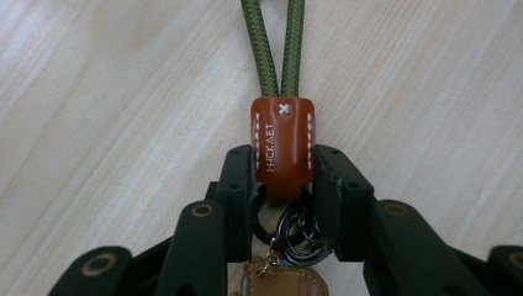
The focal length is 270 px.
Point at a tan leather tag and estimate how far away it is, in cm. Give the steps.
Location: (288, 280)
Endpoints: (246, 276), (320, 276)
Size in pixels = 320 - 246 = 74 px
Physical size ~ 2.5 cm
Distance from the camera = focal length * physical size / size in pixels = 270 * 2.5 / 74 = 9.1 cm
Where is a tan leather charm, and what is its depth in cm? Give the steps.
Location: (281, 114)
Endpoints: (281, 96), (286, 200)
Size in pixels = sqrt((286 - 281)**2 + (200 - 96)**2) = 104 px
Physical size ~ 3.3 cm
Distance from the camera = focal length * physical size / size in pixels = 270 * 3.3 / 104 = 8.6 cm
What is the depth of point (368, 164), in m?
0.112
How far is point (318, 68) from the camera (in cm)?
11.4
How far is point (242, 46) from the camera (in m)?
0.115
